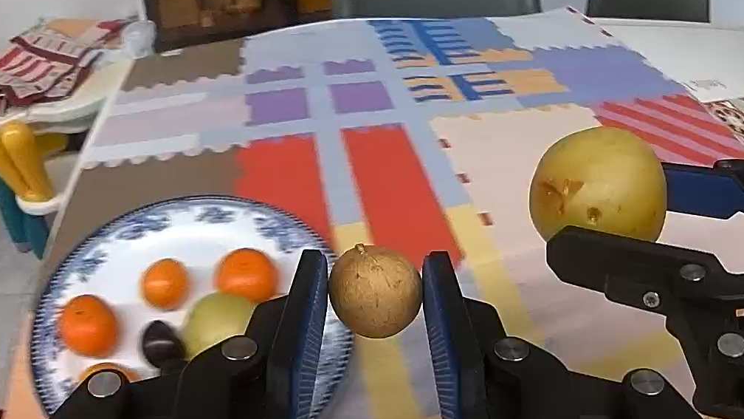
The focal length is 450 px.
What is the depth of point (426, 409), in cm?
21.9
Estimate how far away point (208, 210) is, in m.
0.33
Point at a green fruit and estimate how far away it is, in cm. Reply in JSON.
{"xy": [221, 315], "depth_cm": 21.3}
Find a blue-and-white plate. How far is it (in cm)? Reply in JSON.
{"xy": [193, 232], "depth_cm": 31.4}
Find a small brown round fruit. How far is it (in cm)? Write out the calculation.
Pixel: (373, 281)
Opposite edges: (340, 256), (408, 324)
Size in the image = √((408 - 340)² + (324 - 256)²) = 96 px
Physical size ≈ 2.5 cm
Distance = focal length · physical size / size in the image = 450 · 2.5 / 96 = 11.7 cm
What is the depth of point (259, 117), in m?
0.45
